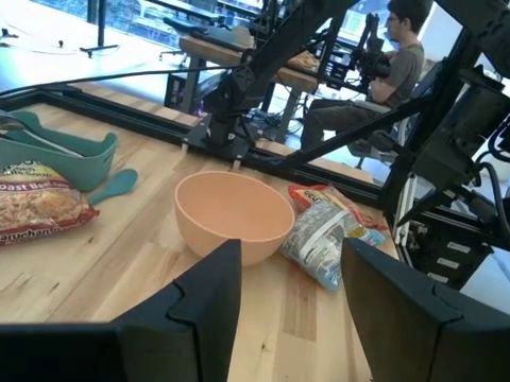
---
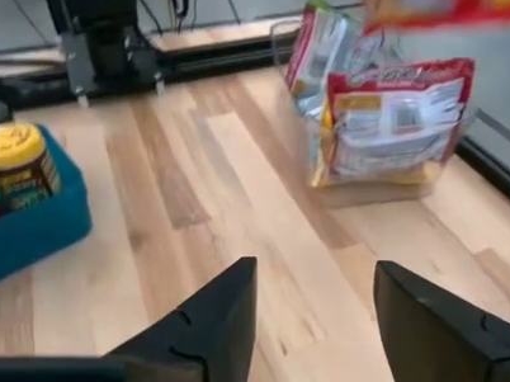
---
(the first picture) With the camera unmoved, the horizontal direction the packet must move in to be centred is right.
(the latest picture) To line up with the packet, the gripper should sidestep right.
